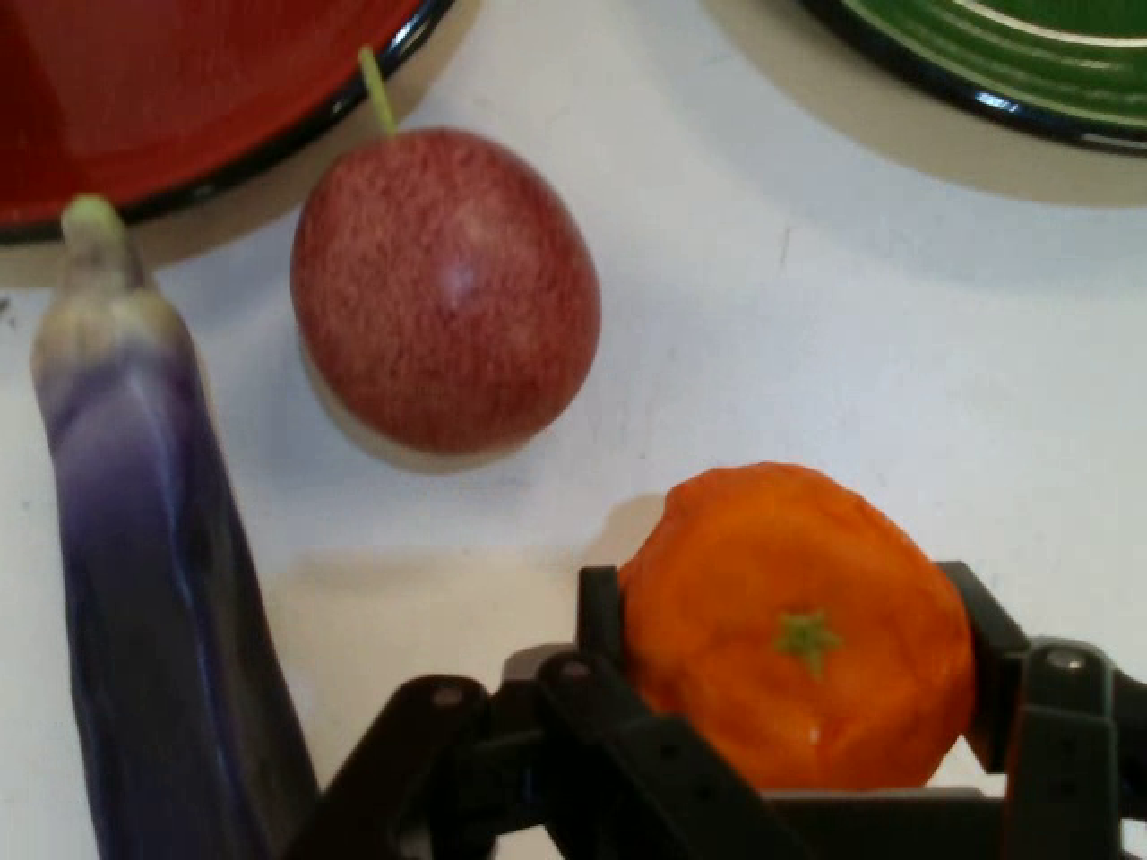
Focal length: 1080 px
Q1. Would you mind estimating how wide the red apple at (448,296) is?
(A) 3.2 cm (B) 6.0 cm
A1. (B) 6.0 cm

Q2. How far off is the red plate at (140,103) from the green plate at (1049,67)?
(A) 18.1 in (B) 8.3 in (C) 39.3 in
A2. (B) 8.3 in

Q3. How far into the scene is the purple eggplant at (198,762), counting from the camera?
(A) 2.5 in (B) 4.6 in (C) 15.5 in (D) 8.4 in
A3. (D) 8.4 in

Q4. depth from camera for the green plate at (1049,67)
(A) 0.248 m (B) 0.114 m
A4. (A) 0.248 m

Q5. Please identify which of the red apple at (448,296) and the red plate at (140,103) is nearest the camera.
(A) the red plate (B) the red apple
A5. (B) the red apple

